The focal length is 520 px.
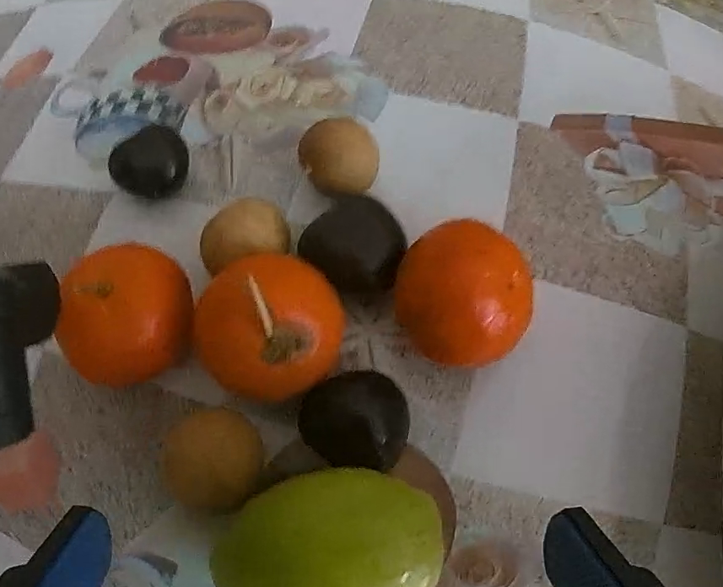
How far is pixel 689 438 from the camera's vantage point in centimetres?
12.8

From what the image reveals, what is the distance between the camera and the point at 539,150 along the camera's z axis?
167mm

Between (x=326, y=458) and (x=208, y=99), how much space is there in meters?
0.141

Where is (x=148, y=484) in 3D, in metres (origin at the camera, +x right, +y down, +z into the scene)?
(-0.059, 0.052, 0.128)

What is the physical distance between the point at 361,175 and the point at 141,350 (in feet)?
0.254

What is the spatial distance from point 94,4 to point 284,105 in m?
0.152

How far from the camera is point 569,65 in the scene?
0.604ft

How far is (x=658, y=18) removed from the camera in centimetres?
20.2

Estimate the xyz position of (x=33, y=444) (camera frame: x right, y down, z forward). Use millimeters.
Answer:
(-102, 44, 132)

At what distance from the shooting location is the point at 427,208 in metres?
0.159

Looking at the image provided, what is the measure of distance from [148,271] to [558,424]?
116 mm

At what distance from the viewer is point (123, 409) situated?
0.137 m

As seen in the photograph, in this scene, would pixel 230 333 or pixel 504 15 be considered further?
pixel 504 15

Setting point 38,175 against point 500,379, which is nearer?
point 500,379

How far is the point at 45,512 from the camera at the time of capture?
0.123 m

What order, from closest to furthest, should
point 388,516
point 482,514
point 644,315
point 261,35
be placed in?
1. point 388,516
2. point 482,514
3. point 644,315
4. point 261,35

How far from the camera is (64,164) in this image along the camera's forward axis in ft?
0.582

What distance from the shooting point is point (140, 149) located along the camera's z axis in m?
0.151

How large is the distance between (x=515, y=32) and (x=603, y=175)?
0.248 ft

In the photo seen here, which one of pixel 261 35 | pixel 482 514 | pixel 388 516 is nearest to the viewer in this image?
pixel 388 516

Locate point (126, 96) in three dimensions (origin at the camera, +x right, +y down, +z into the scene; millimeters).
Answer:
(-95, -85, 190)

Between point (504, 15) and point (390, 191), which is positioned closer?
point (390, 191)
